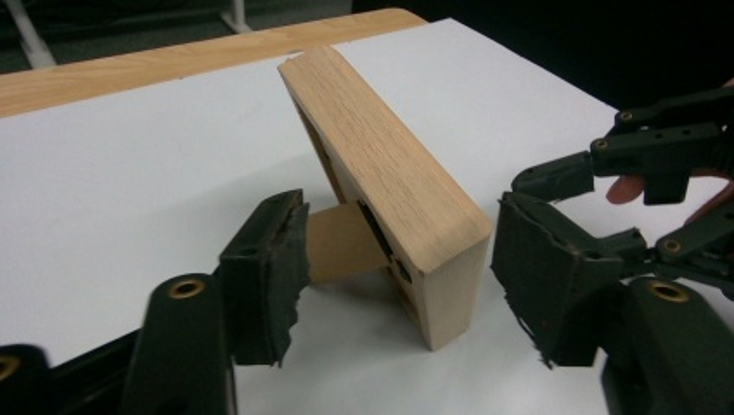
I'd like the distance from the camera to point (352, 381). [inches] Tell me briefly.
The camera is 7.6 in from point (352, 381).

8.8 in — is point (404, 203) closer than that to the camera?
yes

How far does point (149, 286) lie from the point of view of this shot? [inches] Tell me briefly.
Roughly 8.1 in.

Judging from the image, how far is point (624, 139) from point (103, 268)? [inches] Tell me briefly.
Somewhere around 11.2 in.

